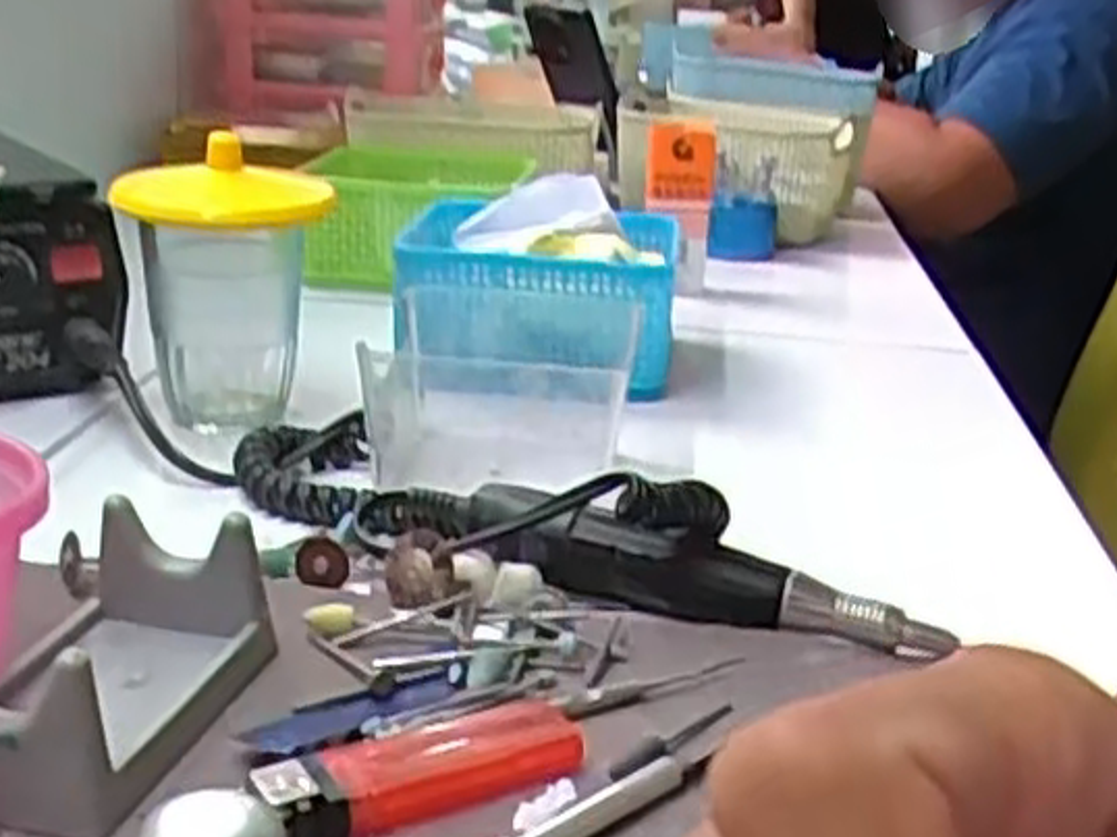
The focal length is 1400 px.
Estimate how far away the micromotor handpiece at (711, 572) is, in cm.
43.4
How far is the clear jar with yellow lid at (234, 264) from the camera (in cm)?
57.9
